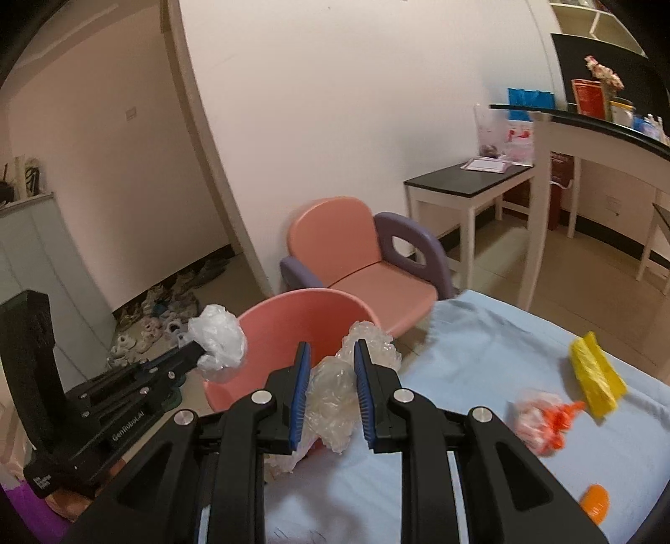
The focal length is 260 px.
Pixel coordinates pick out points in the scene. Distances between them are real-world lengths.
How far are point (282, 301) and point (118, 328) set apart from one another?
1.929 m

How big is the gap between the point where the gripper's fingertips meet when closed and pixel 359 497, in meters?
0.147

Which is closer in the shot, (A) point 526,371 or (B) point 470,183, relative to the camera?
(A) point 526,371

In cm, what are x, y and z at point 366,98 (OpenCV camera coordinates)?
(11.8, -65.5, 72.8)

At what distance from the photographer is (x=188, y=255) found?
68.97 inches

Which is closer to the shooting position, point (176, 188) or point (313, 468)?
point (313, 468)

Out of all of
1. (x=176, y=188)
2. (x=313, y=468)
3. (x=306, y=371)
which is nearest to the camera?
(x=306, y=371)

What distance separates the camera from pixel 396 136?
0.858 m

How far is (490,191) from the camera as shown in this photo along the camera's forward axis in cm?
78.2

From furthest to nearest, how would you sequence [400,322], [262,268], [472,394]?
[262,268], [400,322], [472,394]

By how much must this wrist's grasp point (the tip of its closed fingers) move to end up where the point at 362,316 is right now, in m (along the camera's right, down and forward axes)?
(0.034, 0.003, 0.185)

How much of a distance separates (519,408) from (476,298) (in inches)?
6.24

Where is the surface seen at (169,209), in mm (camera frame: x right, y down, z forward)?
(-1180, -544, 1530)

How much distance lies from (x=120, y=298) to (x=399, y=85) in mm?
2293

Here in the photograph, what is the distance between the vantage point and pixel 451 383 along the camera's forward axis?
0.230m

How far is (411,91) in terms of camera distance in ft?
2.626

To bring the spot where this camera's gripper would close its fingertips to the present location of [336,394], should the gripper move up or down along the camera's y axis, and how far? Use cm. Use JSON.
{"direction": "down", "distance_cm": 1.9}

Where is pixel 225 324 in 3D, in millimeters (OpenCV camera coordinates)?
(-80, 30, 180)

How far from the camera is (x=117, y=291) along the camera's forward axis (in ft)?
4.965

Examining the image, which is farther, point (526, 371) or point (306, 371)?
point (526, 371)

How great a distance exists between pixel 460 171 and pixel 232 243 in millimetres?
1642

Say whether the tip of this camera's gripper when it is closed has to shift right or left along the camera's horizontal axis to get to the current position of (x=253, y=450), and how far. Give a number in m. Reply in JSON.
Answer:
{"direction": "left", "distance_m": 0.023}

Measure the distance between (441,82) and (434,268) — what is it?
3.094 feet

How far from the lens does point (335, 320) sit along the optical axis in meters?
0.367

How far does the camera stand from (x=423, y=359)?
263 millimetres

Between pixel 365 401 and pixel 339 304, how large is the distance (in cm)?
26.7

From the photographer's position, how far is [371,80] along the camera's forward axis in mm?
703
